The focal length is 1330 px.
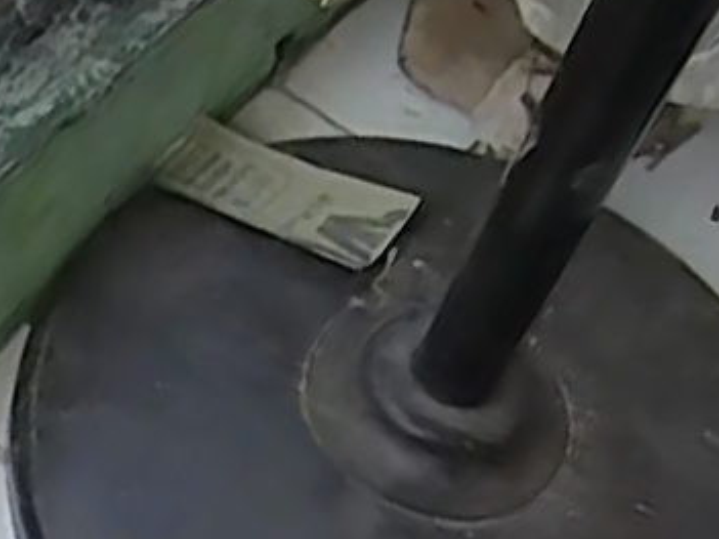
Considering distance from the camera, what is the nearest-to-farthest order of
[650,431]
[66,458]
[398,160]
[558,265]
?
1. [558,265]
2. [66,458]
3. [650,431]
4. [398,160]

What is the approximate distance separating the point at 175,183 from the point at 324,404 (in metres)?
0.162

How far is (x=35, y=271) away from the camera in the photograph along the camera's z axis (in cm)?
63.3

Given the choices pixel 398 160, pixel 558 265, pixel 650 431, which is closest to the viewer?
pixel 558 265

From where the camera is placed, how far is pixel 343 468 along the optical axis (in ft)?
1.943

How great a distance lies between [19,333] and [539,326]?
257mm

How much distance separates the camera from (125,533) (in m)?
0.566

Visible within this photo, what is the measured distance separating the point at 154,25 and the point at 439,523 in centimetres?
27.7

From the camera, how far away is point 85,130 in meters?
0.620

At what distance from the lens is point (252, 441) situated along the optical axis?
597 millimetres

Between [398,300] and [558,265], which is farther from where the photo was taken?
[398,300]

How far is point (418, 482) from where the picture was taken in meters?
0.593

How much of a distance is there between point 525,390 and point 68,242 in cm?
23.2

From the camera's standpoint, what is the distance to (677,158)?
83.2 cm

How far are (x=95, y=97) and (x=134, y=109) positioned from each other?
0.035 metres

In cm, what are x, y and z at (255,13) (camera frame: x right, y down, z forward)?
(-5.8, -14.0, 73.7)

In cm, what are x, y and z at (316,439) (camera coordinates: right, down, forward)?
(-2.0, 7.7, 60.0)

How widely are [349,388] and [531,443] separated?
0.283 feet

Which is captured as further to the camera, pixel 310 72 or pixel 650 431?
pixel 310 72

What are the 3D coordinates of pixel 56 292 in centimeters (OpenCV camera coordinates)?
(-15.0, 1.1, 64.8)

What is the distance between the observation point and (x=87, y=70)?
621mm

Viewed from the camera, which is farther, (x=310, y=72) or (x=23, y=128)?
(x=310, y=72)

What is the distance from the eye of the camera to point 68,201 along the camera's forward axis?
0.635 meters
